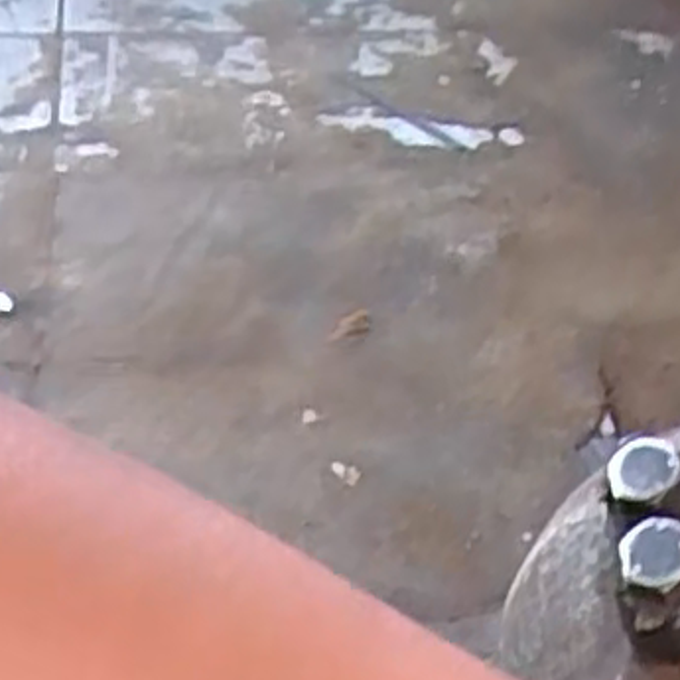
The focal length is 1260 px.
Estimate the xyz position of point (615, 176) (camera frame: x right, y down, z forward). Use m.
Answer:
(0.233, -0.139, 1.044)

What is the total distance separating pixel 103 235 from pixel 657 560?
80.6 centimetres

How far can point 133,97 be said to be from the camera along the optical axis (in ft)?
3.697

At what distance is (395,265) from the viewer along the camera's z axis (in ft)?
3.140

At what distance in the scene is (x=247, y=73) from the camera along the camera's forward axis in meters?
1.144

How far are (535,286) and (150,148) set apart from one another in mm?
357

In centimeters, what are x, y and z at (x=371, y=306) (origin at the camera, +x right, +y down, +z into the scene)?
(2.5, -2.5, 93.9)

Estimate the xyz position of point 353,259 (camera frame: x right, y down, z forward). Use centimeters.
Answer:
(1.2, -6.1, 96.2)

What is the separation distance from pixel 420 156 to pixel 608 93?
0.185m

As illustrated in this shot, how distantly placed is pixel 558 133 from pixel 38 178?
1.411 ft

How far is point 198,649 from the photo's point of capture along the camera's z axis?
202 millimetres

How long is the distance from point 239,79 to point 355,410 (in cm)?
40.9

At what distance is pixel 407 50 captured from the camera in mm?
1170

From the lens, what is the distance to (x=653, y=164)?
3.463ft

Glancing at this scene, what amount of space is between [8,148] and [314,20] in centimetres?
30.3

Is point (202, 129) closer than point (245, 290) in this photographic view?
No

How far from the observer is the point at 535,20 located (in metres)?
1.199

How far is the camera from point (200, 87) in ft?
3.692

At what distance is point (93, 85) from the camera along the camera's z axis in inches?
44.58
